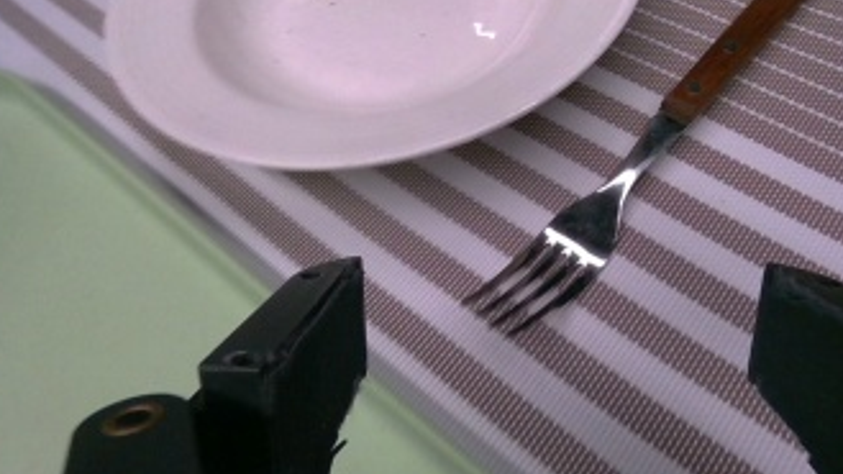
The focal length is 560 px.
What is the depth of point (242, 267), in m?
0.183
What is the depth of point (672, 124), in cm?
19.9
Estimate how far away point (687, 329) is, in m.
0.170
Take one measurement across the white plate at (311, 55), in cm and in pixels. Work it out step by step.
Physical size ≈ 17.4 cm
Edges: (111, 56), (595, 56)
Apparent size = 595 − 111 = 484 px
